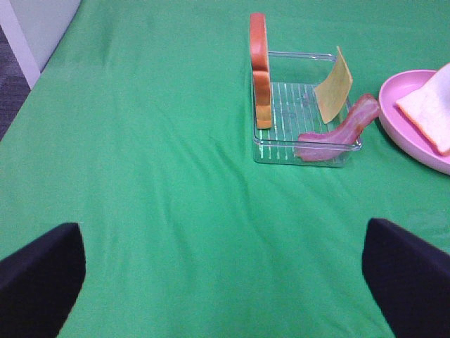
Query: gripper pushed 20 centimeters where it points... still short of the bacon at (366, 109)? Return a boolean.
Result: true
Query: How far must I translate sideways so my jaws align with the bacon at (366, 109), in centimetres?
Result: right 18.0
